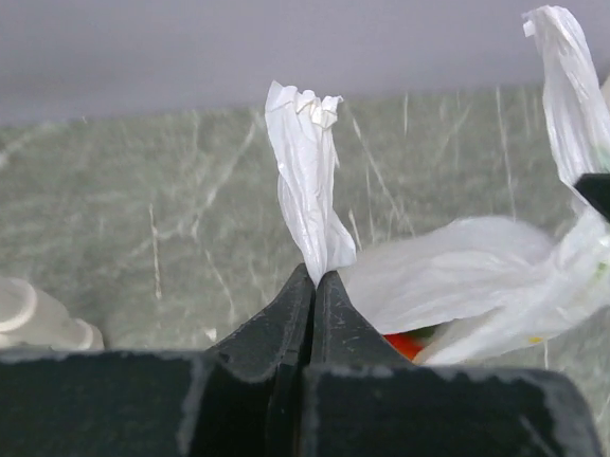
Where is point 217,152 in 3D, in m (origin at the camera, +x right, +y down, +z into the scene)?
(-0.102, -0.090, 0.551)

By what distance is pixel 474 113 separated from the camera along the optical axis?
633 millimetres

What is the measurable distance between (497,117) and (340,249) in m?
0.588

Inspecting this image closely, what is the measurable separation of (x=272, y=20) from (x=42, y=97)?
0.259 meters

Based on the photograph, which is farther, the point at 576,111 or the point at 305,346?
the point at 576,111

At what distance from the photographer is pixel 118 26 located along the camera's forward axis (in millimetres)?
438

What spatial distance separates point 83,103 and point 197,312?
10.51 inches

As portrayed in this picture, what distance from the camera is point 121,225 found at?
1.652 feet

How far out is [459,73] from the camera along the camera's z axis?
61.1 centimetres

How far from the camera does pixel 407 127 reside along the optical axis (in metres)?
0.606

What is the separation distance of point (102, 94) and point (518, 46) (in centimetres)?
51.6

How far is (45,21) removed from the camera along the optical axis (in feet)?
1.379

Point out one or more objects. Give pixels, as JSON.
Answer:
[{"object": "bag", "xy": [484, 282]}]

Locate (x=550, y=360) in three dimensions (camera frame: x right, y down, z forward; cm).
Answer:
(29.1, 15.6, 52.0)

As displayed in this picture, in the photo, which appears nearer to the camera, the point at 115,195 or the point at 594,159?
the point at 594,159

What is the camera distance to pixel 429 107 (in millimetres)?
624

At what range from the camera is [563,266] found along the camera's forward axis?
27.9 cm

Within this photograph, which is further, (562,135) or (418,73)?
(418,73)
